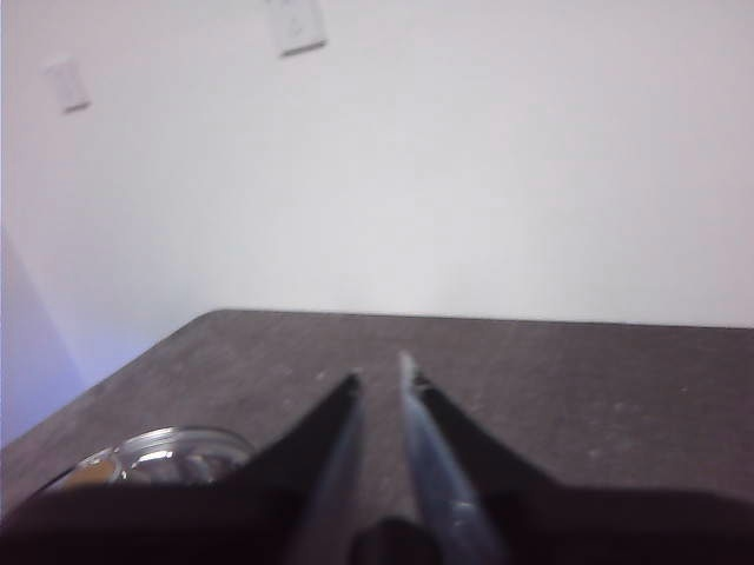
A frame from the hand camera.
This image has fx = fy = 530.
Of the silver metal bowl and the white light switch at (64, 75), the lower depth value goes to the silver metal bowl.
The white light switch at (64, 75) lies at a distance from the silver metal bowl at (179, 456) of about 82.1 centimeters.
